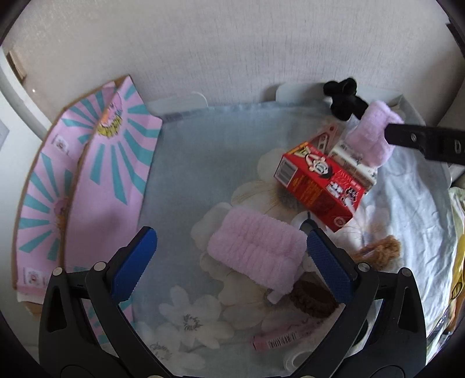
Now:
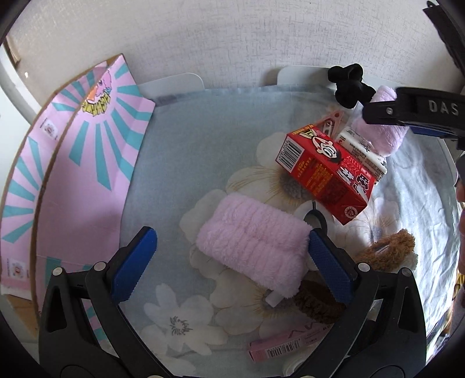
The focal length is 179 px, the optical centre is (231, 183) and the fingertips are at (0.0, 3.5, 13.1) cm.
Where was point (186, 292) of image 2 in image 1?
[197, 292]
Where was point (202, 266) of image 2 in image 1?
[211, 269]
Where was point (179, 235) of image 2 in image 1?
[190, 243]
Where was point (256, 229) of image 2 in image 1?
[253, 236]
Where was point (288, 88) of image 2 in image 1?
[285, 104]
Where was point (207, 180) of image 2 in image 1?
[213, 194]
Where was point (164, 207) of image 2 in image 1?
[175, 219]
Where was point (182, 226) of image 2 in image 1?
[192, 235]
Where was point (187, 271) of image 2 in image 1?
[198, 274]
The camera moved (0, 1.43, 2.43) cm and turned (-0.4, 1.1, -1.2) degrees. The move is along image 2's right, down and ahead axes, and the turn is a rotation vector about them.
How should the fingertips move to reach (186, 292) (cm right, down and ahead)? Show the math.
Same point in image 1: (197, 292)
Lens distortion: too large to triangulate
Depth by eye ~ 15.2 cm
Right of the camera ~ -4.6 cm
Down from the camera ~ 11.0 cm
From the fingertips = (right, down, depth) - fingertips = (-4.6, 11.0, 15.2) - (0.0, 3.5, 13.1) = (-4.6, 7.5, 2.1) cm
If I closed now, would that point be between the fingertips? no
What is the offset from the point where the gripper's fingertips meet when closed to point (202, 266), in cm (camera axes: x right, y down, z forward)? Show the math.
Same point in image 1: (211, 269)
Lens distortion: small
Corrected for the turn = (211, 269) rotated by (0.4, -1.1, 1.2) degrees = (206, 267)
Disparity in x = 206 - 202 = 4 px, too small to triangulate
Depth by eye ~ 16.2 cm
Right of the camera ~ -2.9 cm
Down from the camera ~ 8.2 cm
From the fingertips = (right, down, depth) - fingertips = (-2.9, 8.2, 16.2) - (0.0, 3.5, 13.1) = (-2.9, 4.7, 3.1) cm
If I closed now, would that point be between the fingertips? no
